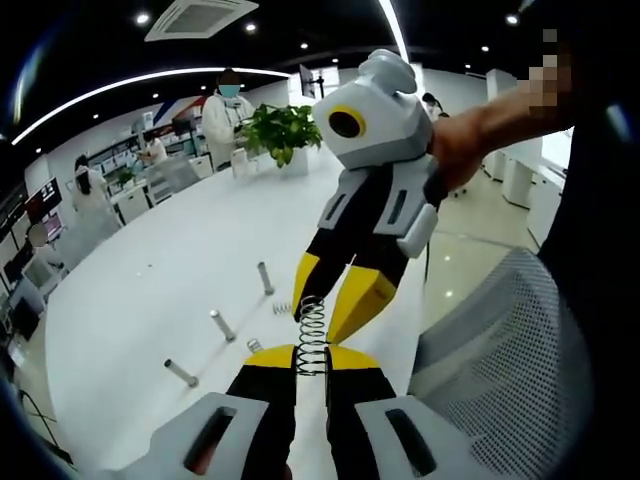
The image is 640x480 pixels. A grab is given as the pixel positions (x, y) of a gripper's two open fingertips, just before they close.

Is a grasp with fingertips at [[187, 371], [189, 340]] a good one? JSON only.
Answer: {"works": false, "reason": "finger_hits_object"}

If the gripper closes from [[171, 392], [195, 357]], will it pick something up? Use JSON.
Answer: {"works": true}

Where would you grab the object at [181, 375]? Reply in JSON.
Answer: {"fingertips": [[182, 385], [183, 364]]}

